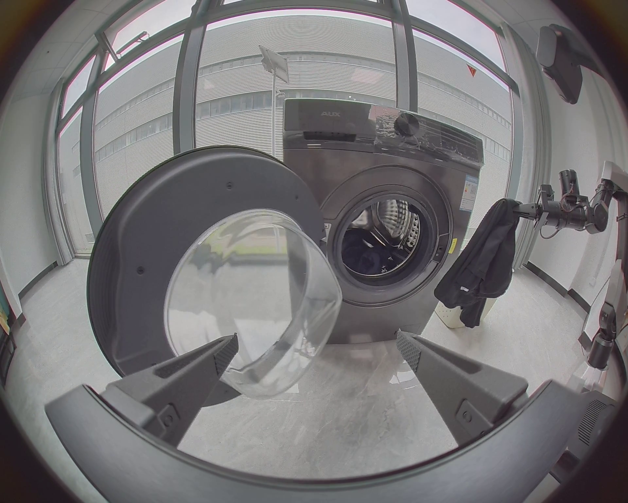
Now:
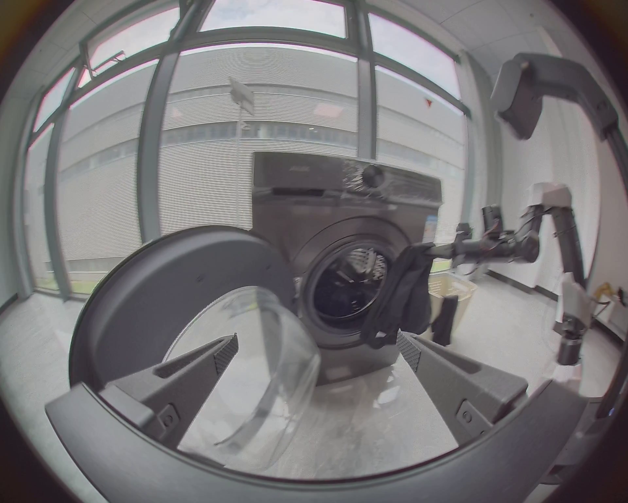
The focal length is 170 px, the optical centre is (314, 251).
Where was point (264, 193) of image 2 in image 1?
[295, 136]
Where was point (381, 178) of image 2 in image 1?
[416, 127]
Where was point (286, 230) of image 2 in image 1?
[317, 174]
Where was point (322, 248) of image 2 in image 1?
[353, 196]
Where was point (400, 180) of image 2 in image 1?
[436, 132]
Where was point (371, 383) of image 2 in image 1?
[391, 350]
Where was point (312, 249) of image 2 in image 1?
[343, 196]
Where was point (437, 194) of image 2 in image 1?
[478, 153]
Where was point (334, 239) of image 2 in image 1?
[365, 187]
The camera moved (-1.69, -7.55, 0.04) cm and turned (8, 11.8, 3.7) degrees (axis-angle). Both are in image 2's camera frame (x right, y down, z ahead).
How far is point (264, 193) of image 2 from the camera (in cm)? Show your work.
Match in image 1: (295, 136)
Lens distortion: too large to triangulate
Depth by eye: about 35.5 cm
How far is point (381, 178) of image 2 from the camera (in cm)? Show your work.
Match in image 1: (416, 127)
Lens distortion: too large to triangulate
Depth by eye: about 39.9 cm
